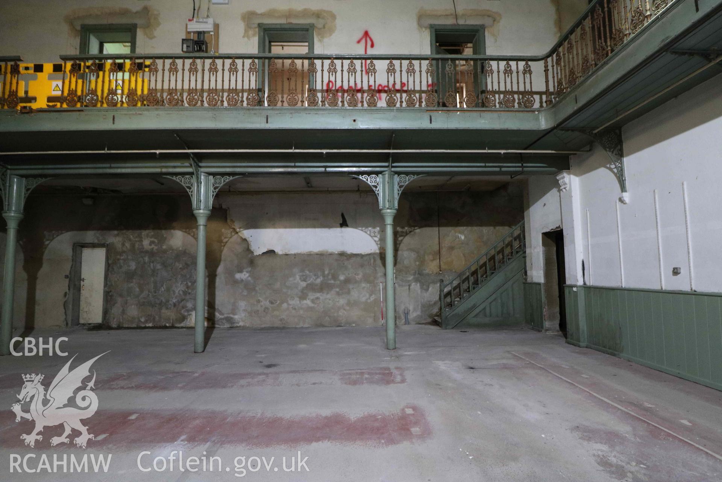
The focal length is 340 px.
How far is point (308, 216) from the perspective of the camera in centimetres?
973

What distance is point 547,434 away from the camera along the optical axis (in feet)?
10.3

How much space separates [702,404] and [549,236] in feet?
15.4

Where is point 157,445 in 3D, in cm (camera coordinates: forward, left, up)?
(308, 182, -182)

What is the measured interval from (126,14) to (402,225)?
8.28m

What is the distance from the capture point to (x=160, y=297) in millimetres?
9461

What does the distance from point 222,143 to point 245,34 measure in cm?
344

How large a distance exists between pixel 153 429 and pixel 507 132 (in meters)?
6.28

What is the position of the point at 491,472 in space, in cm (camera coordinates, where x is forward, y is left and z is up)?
(261, -99, -175)

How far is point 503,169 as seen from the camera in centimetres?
673

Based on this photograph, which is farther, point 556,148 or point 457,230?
point 457,230

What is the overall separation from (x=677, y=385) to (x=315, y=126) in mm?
6021

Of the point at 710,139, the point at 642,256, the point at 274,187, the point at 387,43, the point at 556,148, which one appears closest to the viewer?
the point at 710,139

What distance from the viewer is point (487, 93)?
20.5ft

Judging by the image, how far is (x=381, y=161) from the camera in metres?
6.57

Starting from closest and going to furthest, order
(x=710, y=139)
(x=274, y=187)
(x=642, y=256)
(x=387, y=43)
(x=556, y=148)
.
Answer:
(x=710, y=139), (x=642, y=256), (x=556, y=148), (x=387, y=43), (x=274, y=187)

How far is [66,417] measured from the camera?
143 inches

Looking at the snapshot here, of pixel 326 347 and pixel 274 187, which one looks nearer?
pixel 326 347

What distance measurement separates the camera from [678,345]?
454 centimetres

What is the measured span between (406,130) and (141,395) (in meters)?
5.25

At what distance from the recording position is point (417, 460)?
2785mm

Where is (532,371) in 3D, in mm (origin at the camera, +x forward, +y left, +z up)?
(4938, -2455, -1873)

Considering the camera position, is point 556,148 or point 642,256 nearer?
point 642,256
